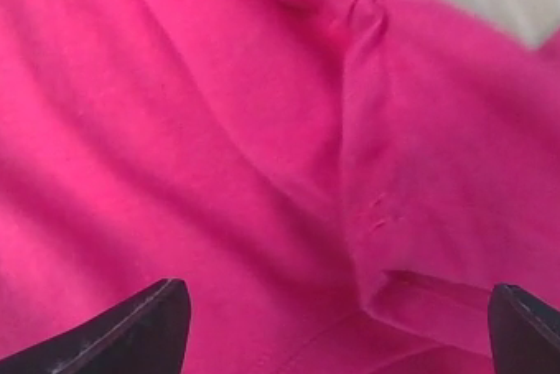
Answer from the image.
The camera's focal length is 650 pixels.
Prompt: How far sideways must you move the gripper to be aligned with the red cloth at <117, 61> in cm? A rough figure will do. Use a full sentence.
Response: The lateral offset of the red cloth at <117, 61> from the gripper fingertips is 7 cm to the left.

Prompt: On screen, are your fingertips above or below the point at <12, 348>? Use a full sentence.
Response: In the image, the fingertips are above the point at <12, 348>.

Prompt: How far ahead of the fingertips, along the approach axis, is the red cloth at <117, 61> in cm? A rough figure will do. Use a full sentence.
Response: Along the tool axis, the red cloth at <117, 61> sits beyond the tool tip by 9 cm.

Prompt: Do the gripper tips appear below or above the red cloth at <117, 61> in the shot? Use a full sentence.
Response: The gripper tips appear below the red cloth at <117, 61> in the shot.

